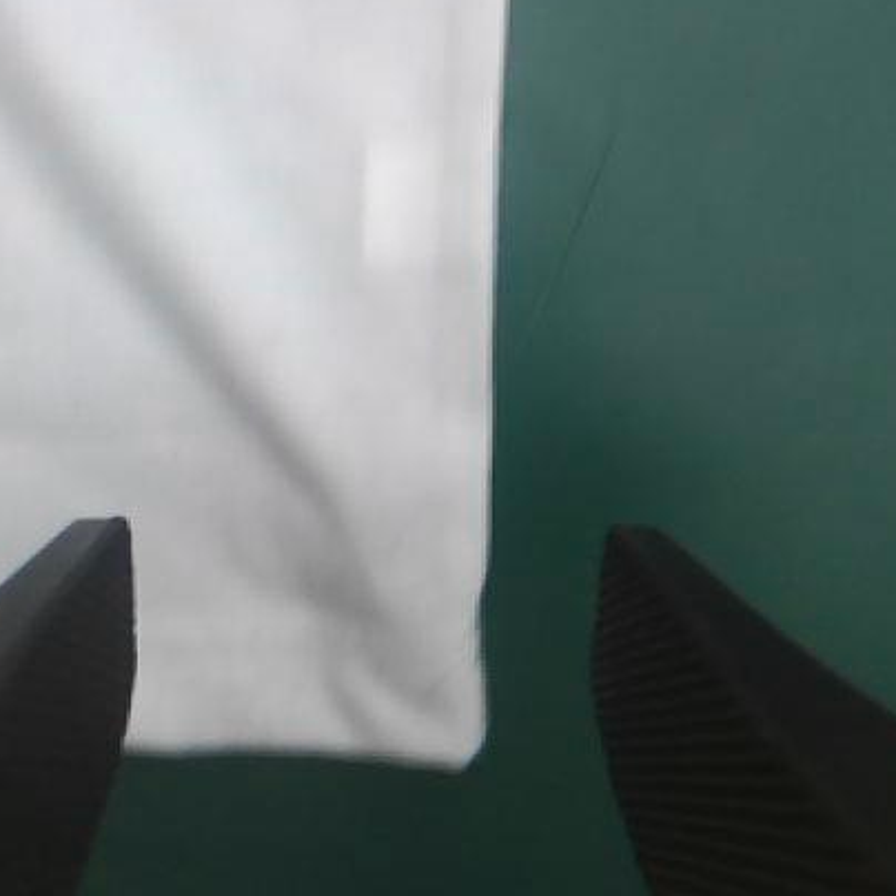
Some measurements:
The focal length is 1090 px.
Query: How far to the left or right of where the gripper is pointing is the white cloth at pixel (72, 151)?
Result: Left by 5.3 cm.
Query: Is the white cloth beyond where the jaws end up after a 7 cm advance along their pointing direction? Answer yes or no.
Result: Yes.
